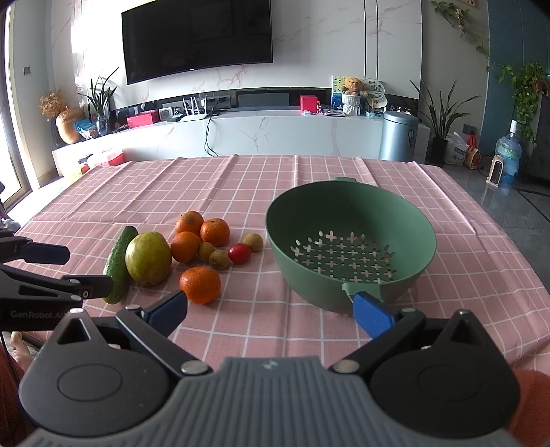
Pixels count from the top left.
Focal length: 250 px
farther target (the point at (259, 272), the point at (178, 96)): point at (178, 96)
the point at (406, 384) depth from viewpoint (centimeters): 4.6
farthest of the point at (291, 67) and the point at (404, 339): point at (291, 67)
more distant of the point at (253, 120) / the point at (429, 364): point at (253, 120)
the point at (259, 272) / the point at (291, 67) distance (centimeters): 182.1
